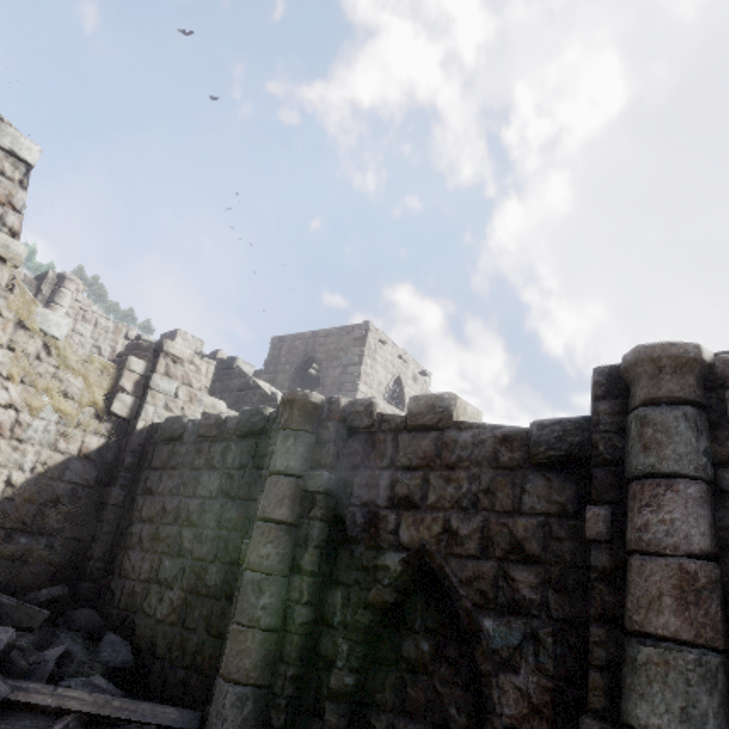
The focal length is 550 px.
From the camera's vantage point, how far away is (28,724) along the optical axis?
6.03m

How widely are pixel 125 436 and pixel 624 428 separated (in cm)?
924

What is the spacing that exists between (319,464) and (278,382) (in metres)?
19.2

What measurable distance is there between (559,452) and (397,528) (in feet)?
6.91

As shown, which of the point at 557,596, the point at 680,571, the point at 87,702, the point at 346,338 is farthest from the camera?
the point at 346,338

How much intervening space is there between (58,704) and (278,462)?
3.69 metres

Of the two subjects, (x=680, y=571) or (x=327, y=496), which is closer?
(x=680, y=571)

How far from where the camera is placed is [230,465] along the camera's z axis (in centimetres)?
878

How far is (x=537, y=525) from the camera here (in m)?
5.30

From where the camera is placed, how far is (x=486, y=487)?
19.0 feet

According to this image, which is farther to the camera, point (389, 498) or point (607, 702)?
point (389, 498)

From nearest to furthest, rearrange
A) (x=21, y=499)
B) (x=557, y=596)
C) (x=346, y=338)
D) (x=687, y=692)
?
(x=687, y=692) → (x=557, y=596) → (x=21, y=499) → (x=346, y=338)

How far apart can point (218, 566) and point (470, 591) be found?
164 inches

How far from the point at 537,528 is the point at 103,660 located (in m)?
6.74

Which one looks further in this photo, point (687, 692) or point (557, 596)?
point (557, 596)

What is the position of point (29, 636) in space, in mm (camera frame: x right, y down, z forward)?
(-4668, 3829, 7689)

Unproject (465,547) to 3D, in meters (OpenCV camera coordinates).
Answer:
(1.08, 1.95, 5.68)

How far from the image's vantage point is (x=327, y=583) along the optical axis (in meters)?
6.64

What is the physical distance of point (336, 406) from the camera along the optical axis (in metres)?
7.42

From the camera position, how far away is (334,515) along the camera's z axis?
7007 mm

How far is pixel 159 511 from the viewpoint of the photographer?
31.2ft

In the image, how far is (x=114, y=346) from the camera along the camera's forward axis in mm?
20612

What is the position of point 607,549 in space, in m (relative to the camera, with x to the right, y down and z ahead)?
(2.10, 1.61, 4.59)
